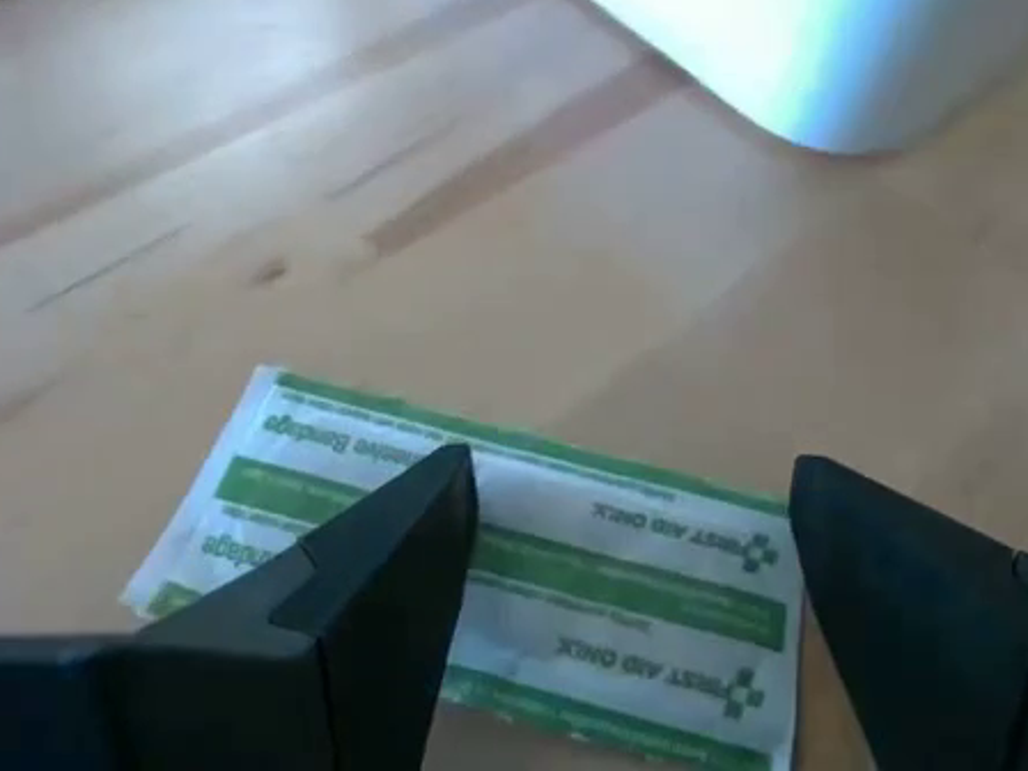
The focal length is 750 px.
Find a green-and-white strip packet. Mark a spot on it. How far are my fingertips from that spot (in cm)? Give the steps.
Where the fingertips would meet: pixel (645, 495), depth ≈ 11.0 cm
Green-and-white strip packet: pixel (629, 618), depth ≈ 9.4 cm
Ahead = object depth − fingertip depth = 9.4 − 11.0 = -1.6 cm
Right of the fingertips ≈ -0.3 cm
Down from the fingertips ≈ 1.3 cm
Distance = √(ahead² + right² + down²) = √((-1.6)² + (-0.3)² + 1.3²) = 2.1 cm
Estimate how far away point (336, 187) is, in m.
0.127
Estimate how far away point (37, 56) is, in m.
0.138
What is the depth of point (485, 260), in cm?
12.1
